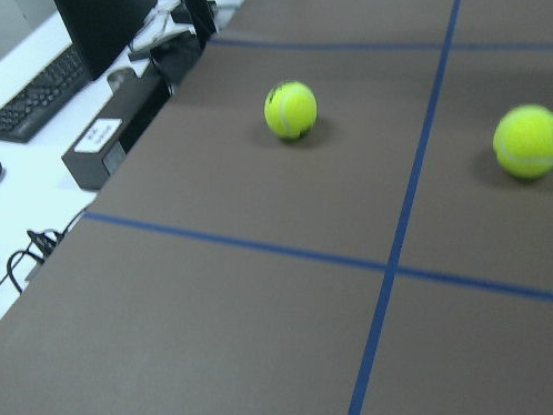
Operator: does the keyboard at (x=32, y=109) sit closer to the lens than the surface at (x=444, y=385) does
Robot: No.
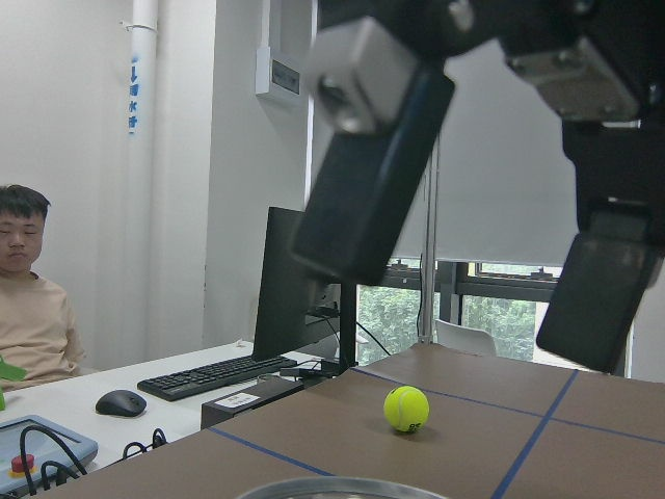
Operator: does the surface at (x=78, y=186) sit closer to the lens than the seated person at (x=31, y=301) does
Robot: No.
